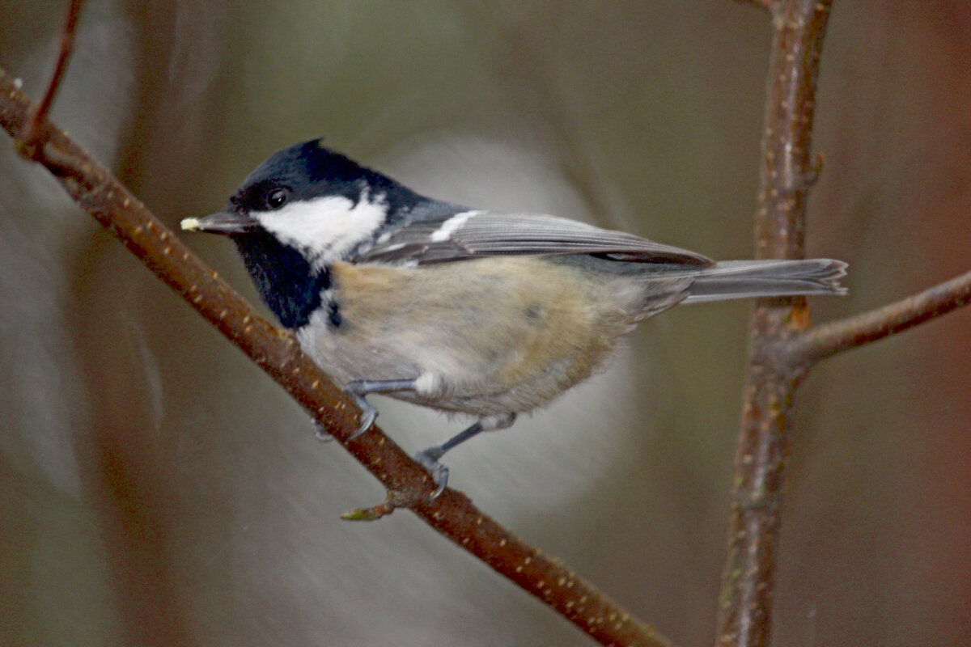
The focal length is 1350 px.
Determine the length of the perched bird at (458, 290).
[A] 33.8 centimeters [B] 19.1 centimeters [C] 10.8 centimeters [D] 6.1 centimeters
C
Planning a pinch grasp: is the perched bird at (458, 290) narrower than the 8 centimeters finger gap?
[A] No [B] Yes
B
